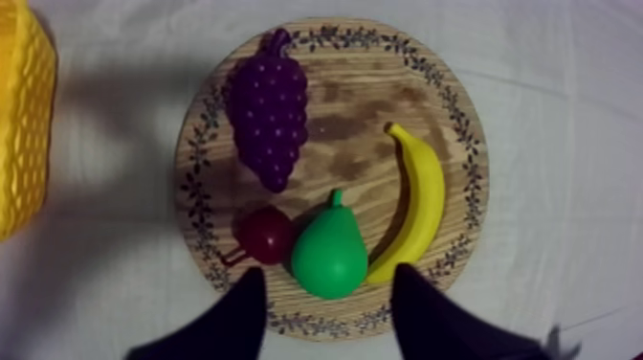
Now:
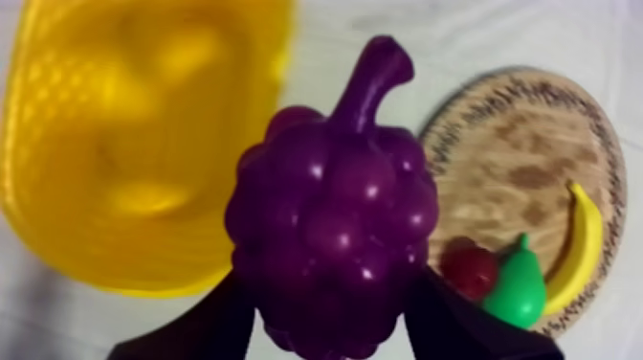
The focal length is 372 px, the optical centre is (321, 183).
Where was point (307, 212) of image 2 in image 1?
moved
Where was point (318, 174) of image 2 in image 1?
moved
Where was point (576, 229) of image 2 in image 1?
[409, 176]
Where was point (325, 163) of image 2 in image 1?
moved
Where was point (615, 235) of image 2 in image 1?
[477, 176]
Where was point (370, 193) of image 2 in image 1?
moved
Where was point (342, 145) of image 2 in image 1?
moved
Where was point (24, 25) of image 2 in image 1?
out of view
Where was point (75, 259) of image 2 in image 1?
out of view
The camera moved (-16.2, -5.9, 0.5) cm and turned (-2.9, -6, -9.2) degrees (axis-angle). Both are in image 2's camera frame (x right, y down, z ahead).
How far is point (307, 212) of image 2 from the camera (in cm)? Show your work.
Match in image 1: it moved, so can't triangulate
Depth by eye ≈ 10.3 cm
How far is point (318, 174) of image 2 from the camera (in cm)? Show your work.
Match in image 1: it moved, so can't triangulate
Depth by eye ≈ 10.3 cm
